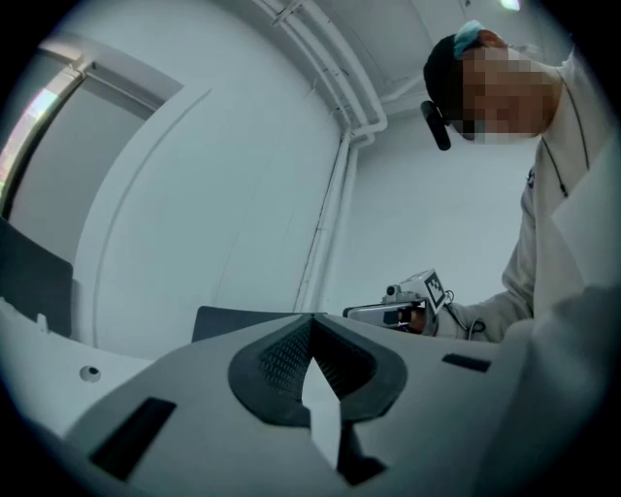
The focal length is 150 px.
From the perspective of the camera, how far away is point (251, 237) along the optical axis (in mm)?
669

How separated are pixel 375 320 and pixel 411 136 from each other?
5.937 feet

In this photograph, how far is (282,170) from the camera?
0.789 metres

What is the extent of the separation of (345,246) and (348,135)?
111.5 cm

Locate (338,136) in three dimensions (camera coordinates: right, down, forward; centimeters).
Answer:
(26.8, -107.7, 123.8)

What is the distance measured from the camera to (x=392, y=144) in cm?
122.3

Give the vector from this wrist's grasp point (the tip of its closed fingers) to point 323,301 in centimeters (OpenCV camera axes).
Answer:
(8.0, 33.5, 86.7)

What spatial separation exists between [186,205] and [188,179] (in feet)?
0.335

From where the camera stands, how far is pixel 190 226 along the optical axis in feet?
1.498

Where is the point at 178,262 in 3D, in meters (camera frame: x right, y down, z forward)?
(-0.481, 0.062, 0.423)

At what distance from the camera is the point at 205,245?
50.4 cm

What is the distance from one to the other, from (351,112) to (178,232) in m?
1.712

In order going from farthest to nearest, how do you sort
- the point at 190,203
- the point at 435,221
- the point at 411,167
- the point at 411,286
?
the point at 411,167 → the point at 435,221 → the point at 190,203 → the point at 411,286

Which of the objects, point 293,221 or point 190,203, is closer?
point 190,203

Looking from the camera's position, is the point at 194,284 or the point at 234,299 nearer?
the point at 194,284

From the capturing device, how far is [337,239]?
1126 millimetres

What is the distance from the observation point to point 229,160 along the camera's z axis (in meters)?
0.550

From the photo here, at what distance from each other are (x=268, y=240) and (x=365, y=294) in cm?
72.6

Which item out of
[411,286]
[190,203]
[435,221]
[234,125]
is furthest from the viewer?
[435,221]

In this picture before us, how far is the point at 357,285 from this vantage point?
0.992 metres

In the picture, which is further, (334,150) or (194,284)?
(334,150)

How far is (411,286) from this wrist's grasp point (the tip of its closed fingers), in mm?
199

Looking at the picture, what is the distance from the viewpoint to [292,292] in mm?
881

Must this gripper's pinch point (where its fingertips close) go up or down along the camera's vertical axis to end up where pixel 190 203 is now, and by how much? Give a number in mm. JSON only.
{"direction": "up", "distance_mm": 212}

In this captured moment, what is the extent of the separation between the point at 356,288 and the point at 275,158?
98.4 centimetres

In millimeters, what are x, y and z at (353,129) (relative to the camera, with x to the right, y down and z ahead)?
(436, -1186, 1237)

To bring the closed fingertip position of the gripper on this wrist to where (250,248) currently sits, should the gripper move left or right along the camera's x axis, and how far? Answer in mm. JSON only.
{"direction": "left", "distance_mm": 292}
